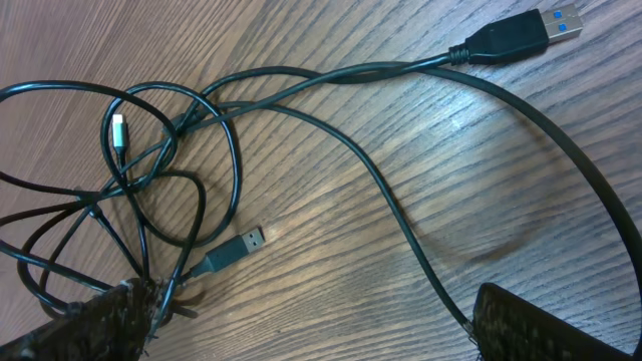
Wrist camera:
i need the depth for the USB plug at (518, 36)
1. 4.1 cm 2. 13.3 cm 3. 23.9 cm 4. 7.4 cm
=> 2
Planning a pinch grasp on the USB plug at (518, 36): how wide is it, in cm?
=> 1.7 cm
